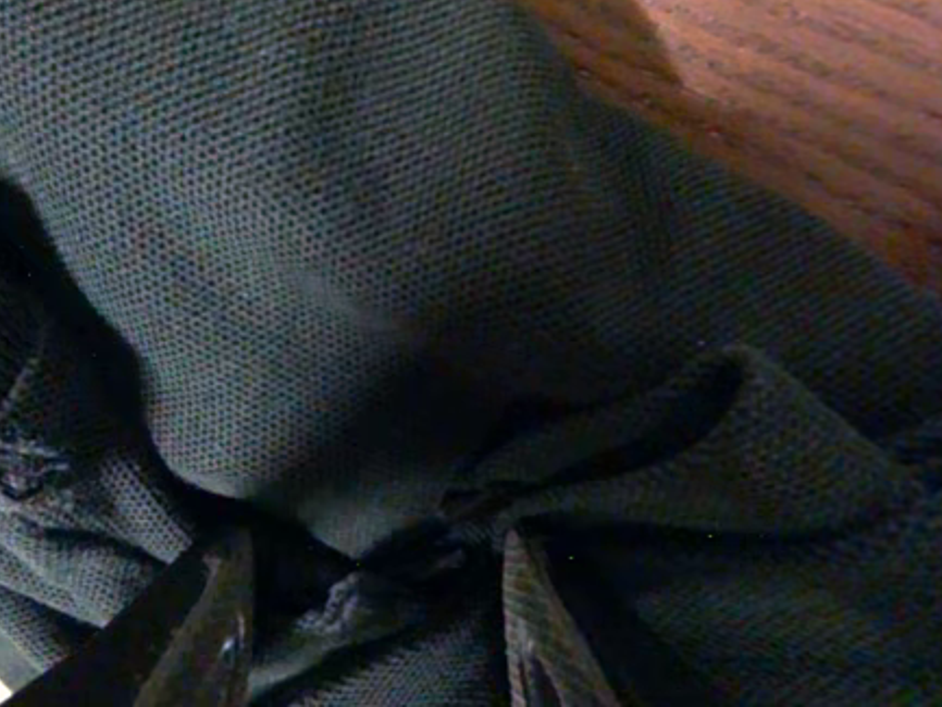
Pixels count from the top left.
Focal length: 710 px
How far to go forward till I'm level with the dark cloth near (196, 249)? Answer in a sentence. For the fingertips to be even with the dark cloth, the arm must advance 0.008 meters.
Does the dark cloth appear on the right-hand side relative to the gripper? (Y/N) N.
Am I supposed to move up or down in my camera frame to point at the dark cloth? Answer in a sentence. In the camera picture, the vertical way to aim at the dark cloth is up.
